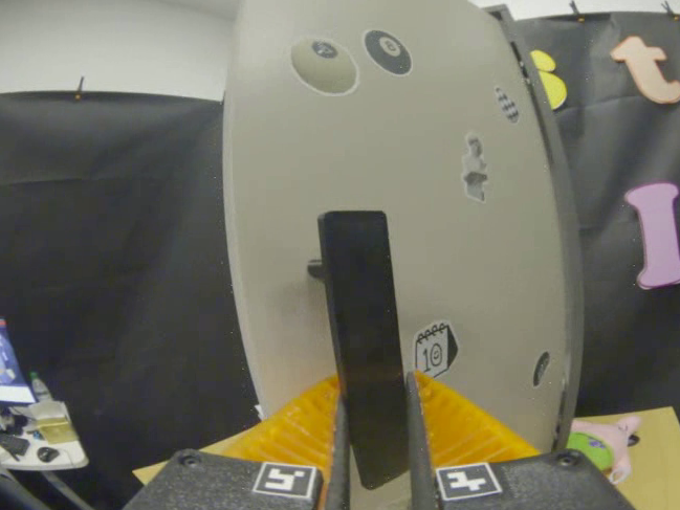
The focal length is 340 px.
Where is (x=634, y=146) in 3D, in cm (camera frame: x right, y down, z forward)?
(73.9, -31.5, 56.1)

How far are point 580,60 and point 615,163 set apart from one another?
369 mm

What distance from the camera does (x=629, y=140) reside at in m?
0.57

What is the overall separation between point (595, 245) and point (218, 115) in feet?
4.34

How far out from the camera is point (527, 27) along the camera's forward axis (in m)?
0.67

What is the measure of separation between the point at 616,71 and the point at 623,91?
7.6 cm

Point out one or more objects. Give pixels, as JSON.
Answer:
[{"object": "small cluttered table", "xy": [28, 438]}, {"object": "pale shoe cabinet door", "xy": [410, 175]}]

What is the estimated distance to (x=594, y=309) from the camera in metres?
0.69

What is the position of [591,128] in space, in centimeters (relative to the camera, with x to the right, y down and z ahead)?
(64.9, -38.0, 63.7)

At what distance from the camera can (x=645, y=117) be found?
20.27 inches

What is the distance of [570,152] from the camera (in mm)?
693

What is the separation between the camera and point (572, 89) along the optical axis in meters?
0.65

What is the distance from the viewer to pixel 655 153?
0.52 m

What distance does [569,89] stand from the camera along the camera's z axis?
651mm
